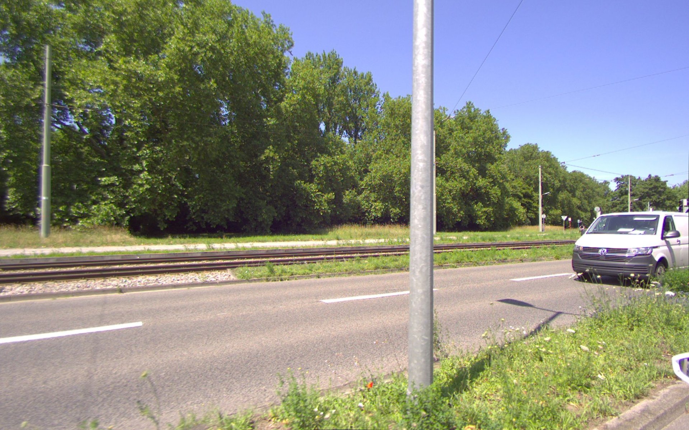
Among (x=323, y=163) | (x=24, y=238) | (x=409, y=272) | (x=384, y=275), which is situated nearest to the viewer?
(x=384, y=275)

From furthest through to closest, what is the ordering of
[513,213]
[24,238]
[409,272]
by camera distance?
[513,213], [24,238], [409,272]

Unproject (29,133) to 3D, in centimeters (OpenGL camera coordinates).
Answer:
(-2085, 534, -2322)

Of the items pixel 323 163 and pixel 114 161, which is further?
pixel 323 163

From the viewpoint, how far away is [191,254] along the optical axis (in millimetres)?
14843

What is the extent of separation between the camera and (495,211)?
2373 inches

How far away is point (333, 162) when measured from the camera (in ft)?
124

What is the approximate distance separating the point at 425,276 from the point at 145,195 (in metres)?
22.0

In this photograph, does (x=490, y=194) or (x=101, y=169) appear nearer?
(x=101, y=169)

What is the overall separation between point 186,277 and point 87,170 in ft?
70.8

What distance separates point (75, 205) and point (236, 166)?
428 inches

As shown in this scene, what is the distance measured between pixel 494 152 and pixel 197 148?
177 ft

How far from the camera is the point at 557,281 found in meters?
9.02

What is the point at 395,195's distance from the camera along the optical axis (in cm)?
5753

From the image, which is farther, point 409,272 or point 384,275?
point 409,272

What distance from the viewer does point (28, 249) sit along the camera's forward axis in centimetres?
1417

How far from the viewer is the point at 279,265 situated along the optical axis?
10.4 meters

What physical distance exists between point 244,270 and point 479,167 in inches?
2430

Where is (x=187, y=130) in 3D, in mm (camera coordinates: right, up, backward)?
(-10047, 5247, -22213)

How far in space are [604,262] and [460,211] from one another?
45.7 meters

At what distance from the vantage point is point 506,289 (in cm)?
788

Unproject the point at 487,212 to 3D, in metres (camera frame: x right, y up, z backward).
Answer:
(23.49, 0.78, -59.13)

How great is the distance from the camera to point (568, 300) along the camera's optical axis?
6776 millimetres
